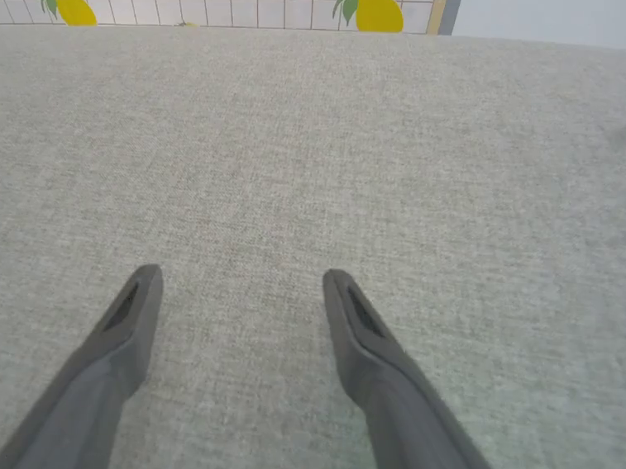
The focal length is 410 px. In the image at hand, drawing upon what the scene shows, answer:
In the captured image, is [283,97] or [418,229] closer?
[418,229]

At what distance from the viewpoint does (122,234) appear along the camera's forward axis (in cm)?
12.5

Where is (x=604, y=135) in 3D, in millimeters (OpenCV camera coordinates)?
(114, -39, 186)

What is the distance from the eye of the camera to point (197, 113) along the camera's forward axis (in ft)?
0.589

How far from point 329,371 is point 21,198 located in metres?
0.122

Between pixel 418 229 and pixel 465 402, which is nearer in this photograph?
pixel 465 402

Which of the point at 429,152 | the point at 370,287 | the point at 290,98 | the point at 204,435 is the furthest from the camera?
the point at 290,98

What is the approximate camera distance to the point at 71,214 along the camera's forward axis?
12.9 centimetres

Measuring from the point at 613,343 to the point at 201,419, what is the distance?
0.103 meters

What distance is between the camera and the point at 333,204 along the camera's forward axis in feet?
0.471

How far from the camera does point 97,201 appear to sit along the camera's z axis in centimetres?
13.5

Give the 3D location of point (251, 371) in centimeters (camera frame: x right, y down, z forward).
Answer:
(-1.5, 3.4, 10.0)

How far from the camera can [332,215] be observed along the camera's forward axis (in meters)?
0.140

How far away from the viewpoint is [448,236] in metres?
0.137

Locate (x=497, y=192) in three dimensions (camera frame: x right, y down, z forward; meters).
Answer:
(0.061, -0.014, 0.154)

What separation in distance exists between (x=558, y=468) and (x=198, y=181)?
0.126 meters

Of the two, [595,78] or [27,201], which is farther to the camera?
[595,78]

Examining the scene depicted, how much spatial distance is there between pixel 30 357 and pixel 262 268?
0.068 m

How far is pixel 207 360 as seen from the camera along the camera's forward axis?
100 millimetres

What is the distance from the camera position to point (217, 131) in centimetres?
17.0

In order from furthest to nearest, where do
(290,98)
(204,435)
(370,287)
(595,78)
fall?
(595,78)
(290,98)
(370,287)
(204,435)

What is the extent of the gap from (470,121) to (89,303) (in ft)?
0.541

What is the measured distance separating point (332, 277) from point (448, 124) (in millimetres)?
110
